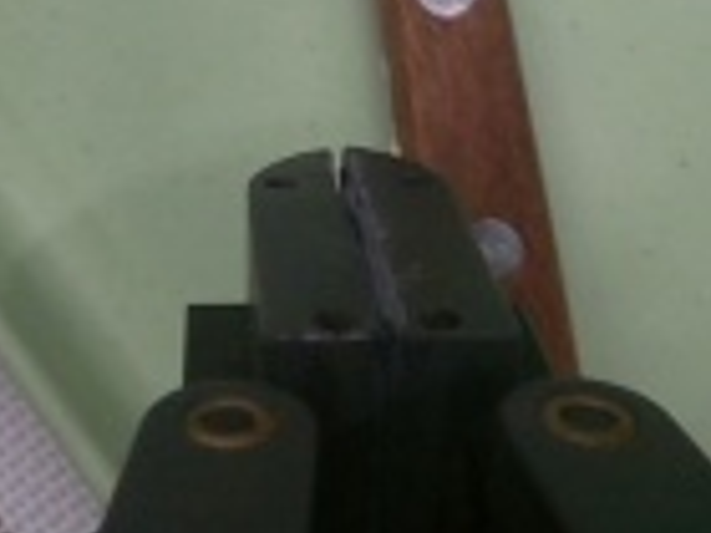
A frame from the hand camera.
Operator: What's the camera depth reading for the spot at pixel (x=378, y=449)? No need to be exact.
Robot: 3 in
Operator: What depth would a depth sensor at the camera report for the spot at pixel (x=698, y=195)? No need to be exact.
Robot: 6 in
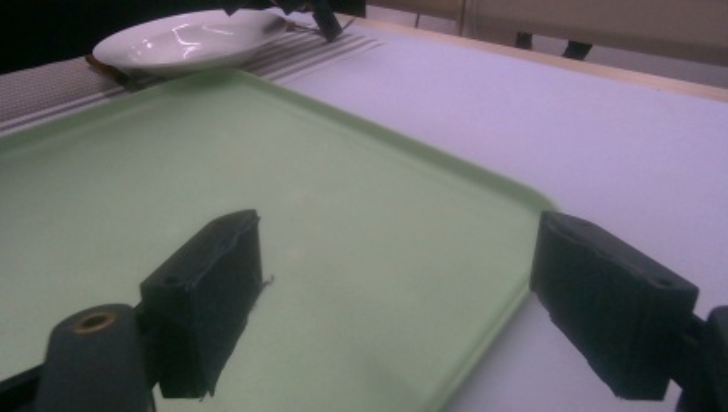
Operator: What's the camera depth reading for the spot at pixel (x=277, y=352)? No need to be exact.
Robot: 7 in
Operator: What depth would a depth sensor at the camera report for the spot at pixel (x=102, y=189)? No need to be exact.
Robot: 11 in
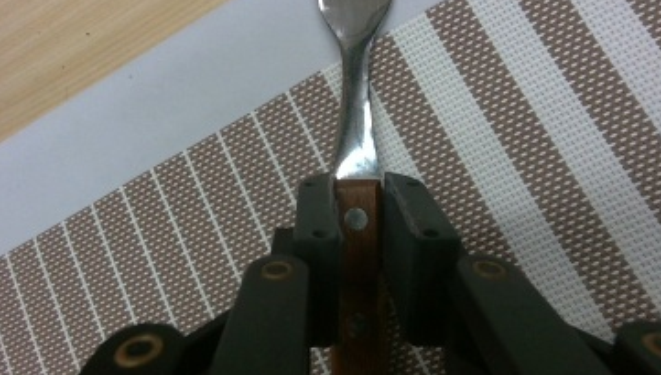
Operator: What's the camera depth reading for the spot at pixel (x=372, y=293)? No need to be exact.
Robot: 3 in
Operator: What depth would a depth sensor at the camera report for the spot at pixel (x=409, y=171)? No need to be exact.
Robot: 4 in
